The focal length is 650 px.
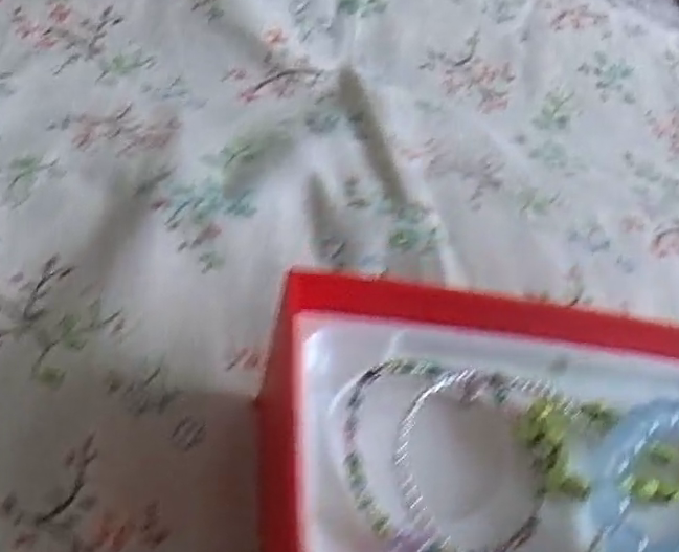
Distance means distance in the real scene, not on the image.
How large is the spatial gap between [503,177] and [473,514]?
209 millimetres

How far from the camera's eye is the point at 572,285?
0.315m

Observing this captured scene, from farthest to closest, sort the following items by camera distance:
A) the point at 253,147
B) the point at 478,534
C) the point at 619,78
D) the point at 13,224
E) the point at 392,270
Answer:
the point at 619,78 → the point at 253,147 → the point at 392,270 → the point at 13,224 → the point at 478,534

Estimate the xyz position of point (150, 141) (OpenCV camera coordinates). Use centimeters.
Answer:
(-8.1, -6.0, 32.5)

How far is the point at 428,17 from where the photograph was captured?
445mm

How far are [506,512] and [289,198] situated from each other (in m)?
0.161

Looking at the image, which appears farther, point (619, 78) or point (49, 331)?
point (619, 78)

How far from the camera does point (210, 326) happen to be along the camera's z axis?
0.255 m

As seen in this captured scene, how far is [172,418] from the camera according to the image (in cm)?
22.6

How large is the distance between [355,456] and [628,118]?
1.203 ft

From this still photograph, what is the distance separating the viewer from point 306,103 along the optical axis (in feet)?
1.300

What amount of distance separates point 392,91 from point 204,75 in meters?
0.101

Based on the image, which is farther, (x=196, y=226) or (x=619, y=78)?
(x=619, y=78)

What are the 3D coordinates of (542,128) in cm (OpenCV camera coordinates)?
(11.8, -9.1, 44.2)

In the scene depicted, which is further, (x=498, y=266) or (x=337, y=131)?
(x=337, y=131)

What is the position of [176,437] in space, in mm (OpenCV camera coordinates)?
(-49, 47, 223)

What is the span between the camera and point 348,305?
0.702 ft

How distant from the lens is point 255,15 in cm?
40.8

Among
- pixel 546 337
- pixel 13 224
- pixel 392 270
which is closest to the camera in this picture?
pixel 546 337

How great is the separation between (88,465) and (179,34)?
0.890ft

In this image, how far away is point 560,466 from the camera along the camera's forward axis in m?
0.200

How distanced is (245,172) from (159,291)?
0.260ft

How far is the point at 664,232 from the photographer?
371 mm
